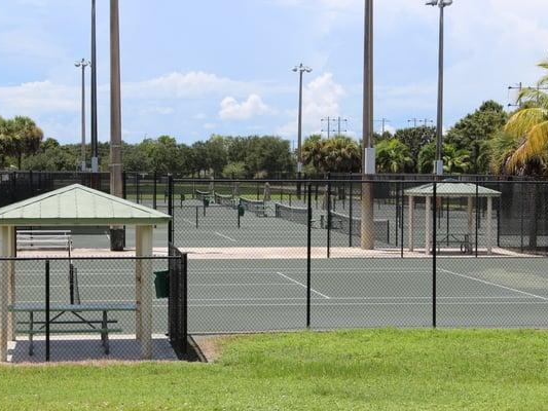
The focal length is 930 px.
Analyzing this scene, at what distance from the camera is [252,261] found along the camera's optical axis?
2943cm

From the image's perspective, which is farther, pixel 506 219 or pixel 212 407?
pixel 506 219

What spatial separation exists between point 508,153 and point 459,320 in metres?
19.3

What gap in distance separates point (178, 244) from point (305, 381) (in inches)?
1003

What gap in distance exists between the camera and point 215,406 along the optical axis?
30.1ft

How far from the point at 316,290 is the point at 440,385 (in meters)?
11.2

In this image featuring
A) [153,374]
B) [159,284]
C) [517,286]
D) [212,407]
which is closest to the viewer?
[212,407]

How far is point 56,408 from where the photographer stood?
354 inches

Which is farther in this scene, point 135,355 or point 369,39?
point 369,39

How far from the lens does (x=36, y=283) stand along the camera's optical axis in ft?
73.7

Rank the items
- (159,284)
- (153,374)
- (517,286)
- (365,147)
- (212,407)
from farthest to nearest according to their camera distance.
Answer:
(365,147)
(517,286)
(159,284)
(153,374)
(212,407)

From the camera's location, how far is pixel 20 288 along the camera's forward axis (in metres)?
21.5

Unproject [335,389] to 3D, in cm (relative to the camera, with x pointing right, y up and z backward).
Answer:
(69, -208, -1053)

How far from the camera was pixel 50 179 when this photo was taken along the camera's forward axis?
41368 mm

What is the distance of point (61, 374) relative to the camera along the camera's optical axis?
462 inches

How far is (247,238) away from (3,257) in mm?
25769

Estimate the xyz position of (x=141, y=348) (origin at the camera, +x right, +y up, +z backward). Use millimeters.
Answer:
(-1974, -2135, -13892)

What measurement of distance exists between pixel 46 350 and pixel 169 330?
276 cm

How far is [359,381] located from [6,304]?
17.4 feet

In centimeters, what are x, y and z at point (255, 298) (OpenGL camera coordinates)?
(-41, -205, -2054)

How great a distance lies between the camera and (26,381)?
11.2m

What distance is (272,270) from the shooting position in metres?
26.8

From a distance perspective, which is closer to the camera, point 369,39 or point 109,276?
point 109,276
